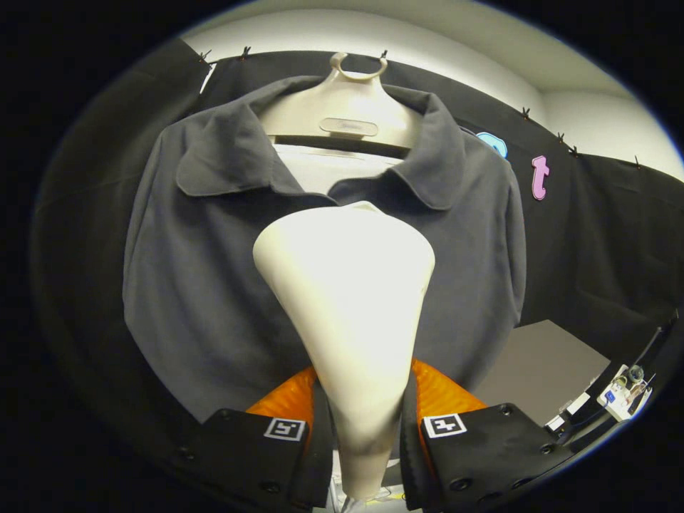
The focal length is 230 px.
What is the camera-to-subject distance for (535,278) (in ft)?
3.457

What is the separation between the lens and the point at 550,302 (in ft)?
3.903

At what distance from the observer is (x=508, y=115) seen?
0.688 meters

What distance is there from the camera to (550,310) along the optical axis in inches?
47.17

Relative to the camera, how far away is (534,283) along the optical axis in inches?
41.78

